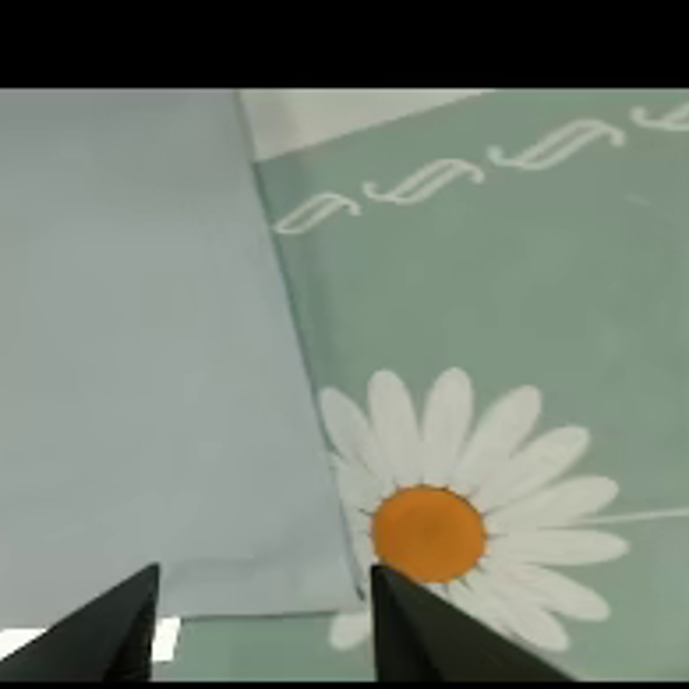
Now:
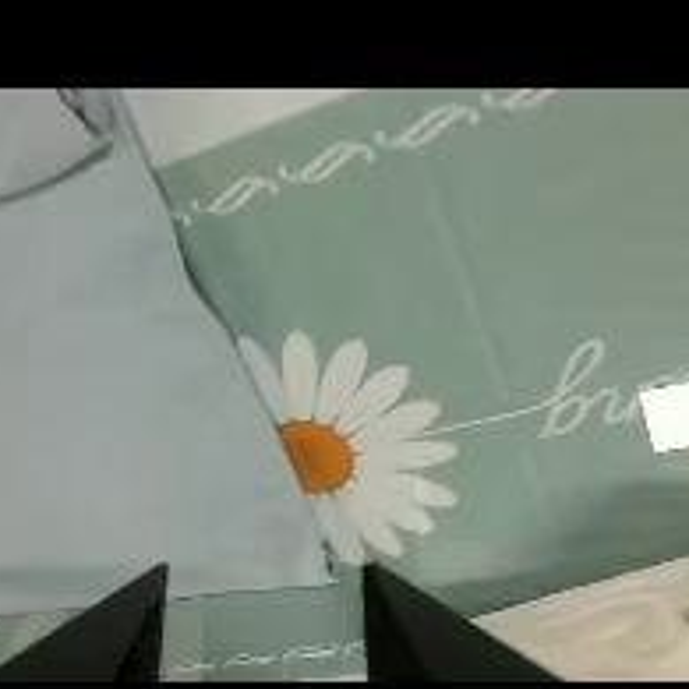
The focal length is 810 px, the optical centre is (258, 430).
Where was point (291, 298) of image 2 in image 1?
[450, 325]
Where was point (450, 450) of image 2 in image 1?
[618, 546]
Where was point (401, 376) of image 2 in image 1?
[572, 443]
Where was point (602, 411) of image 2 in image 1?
out of view
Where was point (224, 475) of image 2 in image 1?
[319, 540]
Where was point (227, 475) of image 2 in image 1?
[323, 541]
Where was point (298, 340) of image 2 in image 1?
[448, 381]
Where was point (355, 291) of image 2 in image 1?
[534, 325]
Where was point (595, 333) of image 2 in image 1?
out of view
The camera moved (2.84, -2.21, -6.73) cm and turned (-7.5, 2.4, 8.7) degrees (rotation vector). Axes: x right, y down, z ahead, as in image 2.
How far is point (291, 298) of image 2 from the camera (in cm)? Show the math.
Match in image 1: (450, 325)
Lens distortion: small
Without the rotation = (450, 325) rotated by (7.5, -2.4, -8.7) degrees = (393, 190)
Disparity in y = 190 - 298 = -108 px
Pixels from centre = 190 - 430 = -240 px
Depth = (focal length * move down - pixels from centre * move ahead) / disparity = (810 * (-2.21) - (-240) * (-6.73)) / (-108) = (-1790.1 - 1615.2) / (-108) = -3405.3 / (-108) = 31.5 cm
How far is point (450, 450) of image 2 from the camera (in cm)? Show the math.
Match in image 1: (618, 546)
Lens distortion: small
Without the rotation = (618, 546) rotated by (7.5, -2.4, -8.7) degrees = (581, 387)
Disparity in x = 581 - 450 = 131 px
Pixels from centre = 581 - 258 = 323 px
Depth = (focal length * move right - pixels from centre * move ahead) / disparity = (810 * 2.84 - 323 * (-6.73)) / 131 = (2300.4 - (-2173.79)) / 131 = 4474.19 / 131 = 34.2 cm
